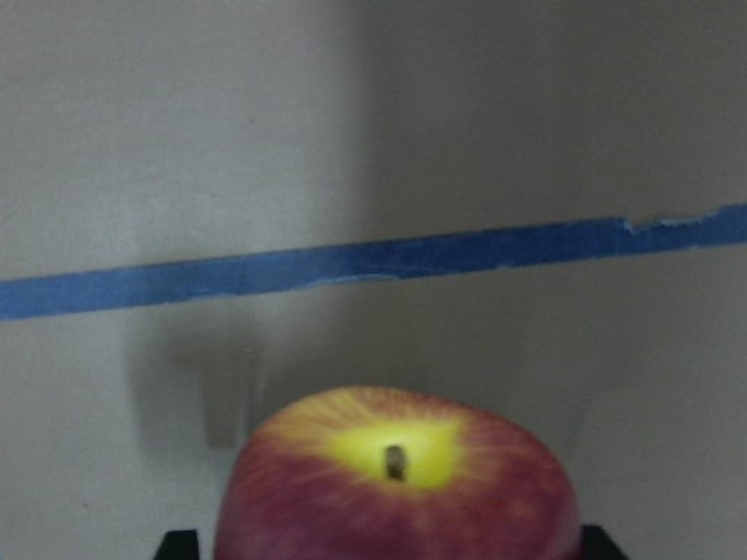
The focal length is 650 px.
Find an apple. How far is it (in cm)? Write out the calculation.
Location: (390, 517)
Opposite edges: (219, 516), (577, 516)
Apparent span = 577 - 219 = 358 px
Physical span ≈ 7.6 cm
Distance = focal length × physical span / apparent span = 650 × 7.6 / 358 = 13.8 cm
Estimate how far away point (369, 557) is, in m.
0.12
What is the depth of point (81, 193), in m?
0.15
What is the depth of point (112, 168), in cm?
15.3
